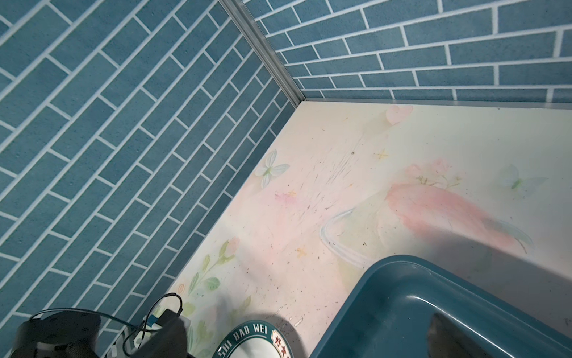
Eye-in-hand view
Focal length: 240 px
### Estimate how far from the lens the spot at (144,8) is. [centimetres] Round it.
about 52 centimetres

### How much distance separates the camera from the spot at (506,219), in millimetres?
about 273 millimetres

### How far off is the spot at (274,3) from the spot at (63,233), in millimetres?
about 617 millimetres

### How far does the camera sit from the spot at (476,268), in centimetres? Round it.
about 27 centimetres

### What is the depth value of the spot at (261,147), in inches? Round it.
about 29 inches

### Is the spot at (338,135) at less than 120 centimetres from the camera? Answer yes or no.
yes

